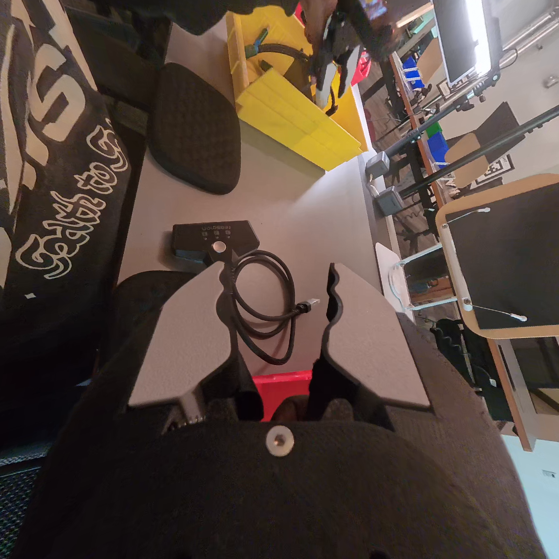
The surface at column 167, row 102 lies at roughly 29.7 cm from the camera.
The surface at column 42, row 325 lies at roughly 21.0 cm from the camera.
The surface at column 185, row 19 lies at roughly 30.9 cm from the camera.
